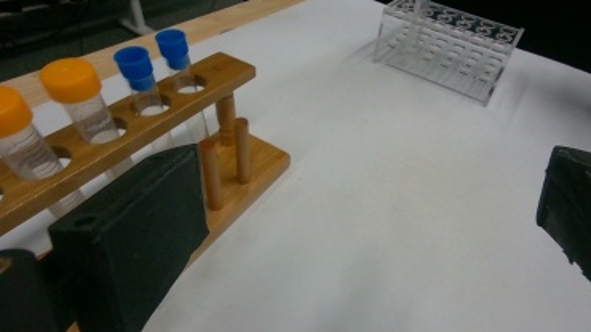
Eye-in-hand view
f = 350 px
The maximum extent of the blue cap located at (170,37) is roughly 22 mm.
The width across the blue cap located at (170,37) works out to 14 mm.
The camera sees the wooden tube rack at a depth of 241 mm.
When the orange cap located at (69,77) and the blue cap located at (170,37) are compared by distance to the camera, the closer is the orange cap.
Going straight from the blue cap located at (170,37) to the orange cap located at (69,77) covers 60 mm.
